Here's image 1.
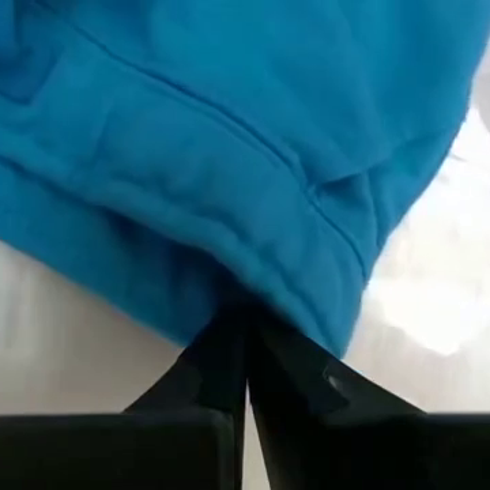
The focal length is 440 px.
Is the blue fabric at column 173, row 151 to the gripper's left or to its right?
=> Left.
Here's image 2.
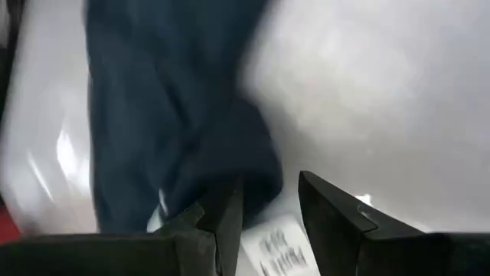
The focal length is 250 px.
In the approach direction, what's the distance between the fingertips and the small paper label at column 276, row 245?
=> Approximately 1.2 inches.
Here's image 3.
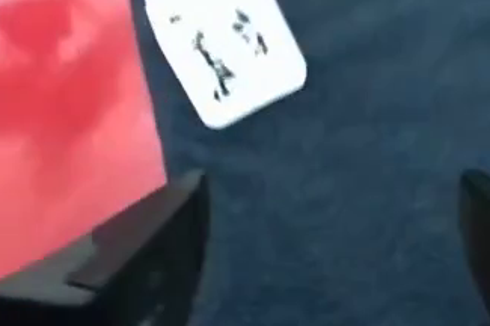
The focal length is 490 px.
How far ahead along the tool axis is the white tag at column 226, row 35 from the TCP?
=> Approximately 2.0 inches.
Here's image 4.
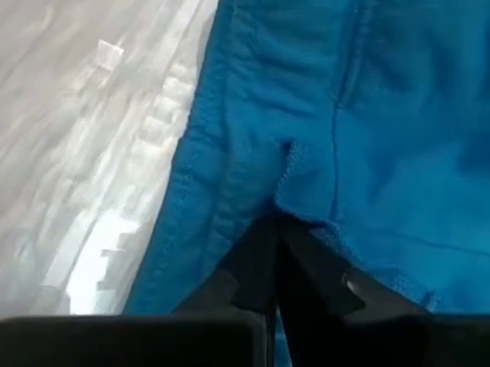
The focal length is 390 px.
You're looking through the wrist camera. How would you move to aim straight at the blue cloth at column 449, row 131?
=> 2.3 inches to the right; 1.0 inches up.
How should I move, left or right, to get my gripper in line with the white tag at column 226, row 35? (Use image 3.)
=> Left.
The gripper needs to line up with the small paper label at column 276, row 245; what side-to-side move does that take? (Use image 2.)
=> 0.4 inches to the right.
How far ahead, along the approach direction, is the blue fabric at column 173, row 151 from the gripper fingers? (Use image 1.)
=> Approximately 0.7 inches.
